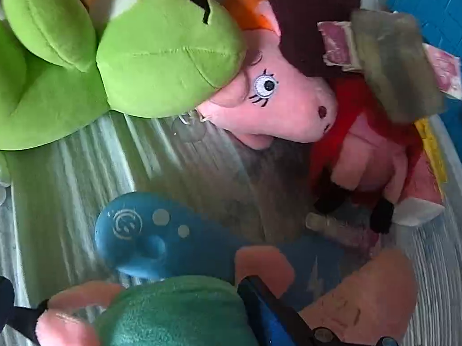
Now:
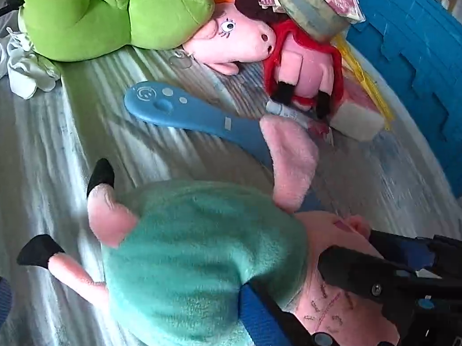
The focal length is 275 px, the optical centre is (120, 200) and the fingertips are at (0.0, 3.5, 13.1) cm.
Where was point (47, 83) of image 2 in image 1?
out of view
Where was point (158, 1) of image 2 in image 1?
[145, 58]
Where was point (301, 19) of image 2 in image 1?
[385, 91]
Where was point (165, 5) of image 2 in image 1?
[158, 64]
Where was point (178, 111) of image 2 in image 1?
[174, 253]
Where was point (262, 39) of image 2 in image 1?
[319, 114]
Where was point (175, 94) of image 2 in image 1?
[171, 221]
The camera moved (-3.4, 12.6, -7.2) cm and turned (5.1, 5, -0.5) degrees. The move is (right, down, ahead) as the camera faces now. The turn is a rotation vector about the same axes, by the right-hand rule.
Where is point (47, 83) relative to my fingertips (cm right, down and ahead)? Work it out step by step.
Match in image 1: out of view, so can't triangulate
Depth by eye ≈ 24.6 cm
Right of the camera ≈ -7.2 cm
Down from the camera ≈ -11.5 cm
From the fingertips = (right, down, depth) - fingertips = (-7.2, -11.5, 24.6) - (0.0, 3.5, 13.1) = (-7.2, -15.0, 11.5) cm
If I closed now, would that point be between the fingertips? no
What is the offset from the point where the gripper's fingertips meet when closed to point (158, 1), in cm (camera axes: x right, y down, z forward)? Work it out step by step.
Match in image 1: (145, 58)
Lens distortion: too large to triangulate
Depth by eye ≈ 20.8 cm
Right of the camera ≈ 3.6 cm
Down from the camera ≈ -18.8 cm
From the fingertips = (right, down, depth) - fingertips = (3.6, -18.8, 20.8) - (0.0, 3.5, 13.1) = (3.6, -22.3, 7.7) cm
If I closed now, would that point be between the fingertips? no
